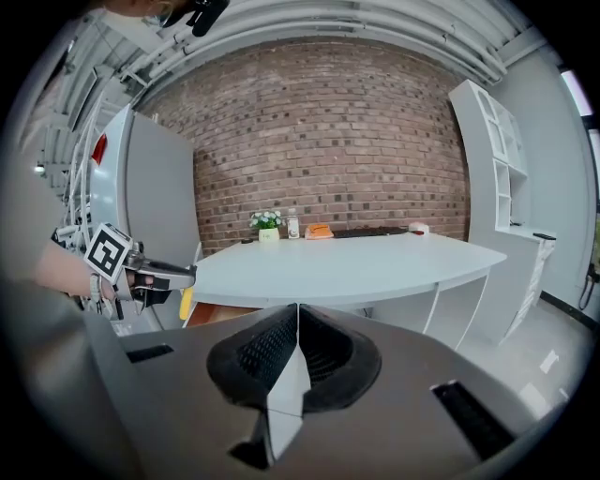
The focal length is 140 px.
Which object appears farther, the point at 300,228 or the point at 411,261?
the point at 300,228

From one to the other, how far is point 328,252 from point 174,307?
85.5 centimetres

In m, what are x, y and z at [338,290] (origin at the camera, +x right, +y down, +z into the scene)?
(0.081, 0.110, 0.281)

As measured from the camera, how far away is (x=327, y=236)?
2.547 ft

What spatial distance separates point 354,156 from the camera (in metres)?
0.780

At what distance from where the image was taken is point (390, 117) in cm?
69.9

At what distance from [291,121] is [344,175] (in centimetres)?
49.7

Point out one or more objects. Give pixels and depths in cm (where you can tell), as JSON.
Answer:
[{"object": "yellow handle", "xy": [186, 303], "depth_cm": 22.1}, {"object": "drawer", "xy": [239, 312]}]

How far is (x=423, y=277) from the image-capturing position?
0.270 metres

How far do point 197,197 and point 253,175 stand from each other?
1.575 ft

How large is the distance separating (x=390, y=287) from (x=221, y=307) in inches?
24.15

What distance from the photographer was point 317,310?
0.309ft

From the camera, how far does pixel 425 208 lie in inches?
31.33

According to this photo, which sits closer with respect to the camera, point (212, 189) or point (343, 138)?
point (343, 138)

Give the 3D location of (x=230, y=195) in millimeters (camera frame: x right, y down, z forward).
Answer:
(-473, -284, 884)

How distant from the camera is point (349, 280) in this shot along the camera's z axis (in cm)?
31.5

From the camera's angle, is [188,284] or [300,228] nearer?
[188,284]

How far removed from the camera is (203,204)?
35.87 inches
